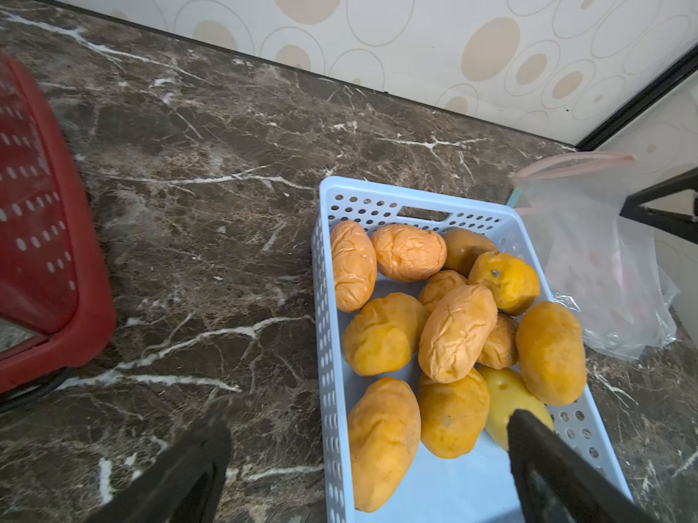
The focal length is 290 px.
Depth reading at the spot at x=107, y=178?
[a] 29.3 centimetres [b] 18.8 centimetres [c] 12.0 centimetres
a
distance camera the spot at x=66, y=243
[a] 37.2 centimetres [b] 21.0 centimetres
b
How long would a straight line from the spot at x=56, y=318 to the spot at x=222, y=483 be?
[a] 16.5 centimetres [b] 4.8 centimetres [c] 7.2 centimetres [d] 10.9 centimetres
a
